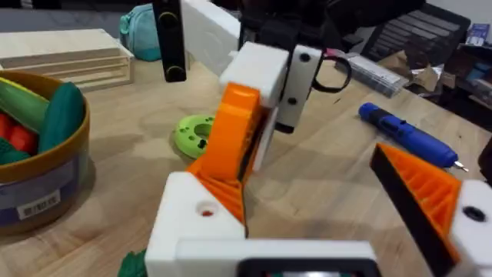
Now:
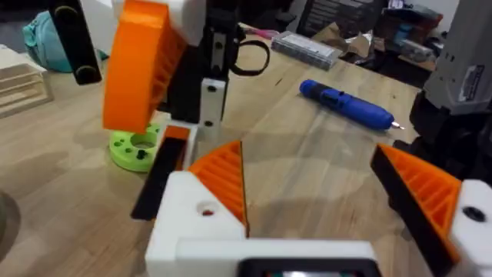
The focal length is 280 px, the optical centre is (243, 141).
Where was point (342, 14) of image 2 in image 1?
[412, 43]
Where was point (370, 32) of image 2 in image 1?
[440, 66]
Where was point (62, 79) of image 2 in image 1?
[145, 66]
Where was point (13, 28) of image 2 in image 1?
[103, 16]
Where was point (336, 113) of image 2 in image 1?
[393, 141]
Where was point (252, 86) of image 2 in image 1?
[311, 100]
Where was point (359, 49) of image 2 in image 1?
[425, 82]
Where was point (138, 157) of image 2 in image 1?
[199, 146]
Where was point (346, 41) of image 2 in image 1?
[412, 71]
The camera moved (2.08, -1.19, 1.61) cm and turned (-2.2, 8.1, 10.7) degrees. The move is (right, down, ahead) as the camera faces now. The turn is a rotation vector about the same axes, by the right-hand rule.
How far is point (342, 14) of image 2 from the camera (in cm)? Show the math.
In image 1: (412, 43)
Lens distortion: small
With the camera's turn undone = (412, 43) rotated by (2.2, -8.1, -10.7) degrees = (344, 13)
Shift in x = 344 - 342 = 2 px, too small to triangulate
Estimated depth ~ 162.5 cm
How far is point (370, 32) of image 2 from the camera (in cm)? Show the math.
In image 1: (440, 66)
Lens distortion: small
With the camera's turn undone = (440, 66) rotated by (2.2, -8.1, -10.7) degrees = (372, 31)
Shift in x = 372 - 370 = 2 px, too small to triangulate
Estimated depth ~ 159.8 cm
